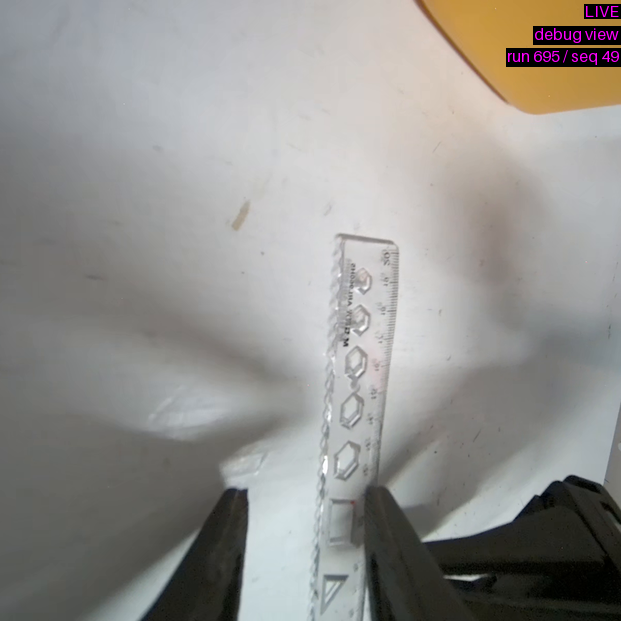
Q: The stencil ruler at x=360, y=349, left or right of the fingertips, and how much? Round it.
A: right by 2cm
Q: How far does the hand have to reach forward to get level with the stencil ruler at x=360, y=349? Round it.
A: 4cm
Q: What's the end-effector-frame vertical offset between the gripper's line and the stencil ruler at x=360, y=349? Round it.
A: up by 2cm
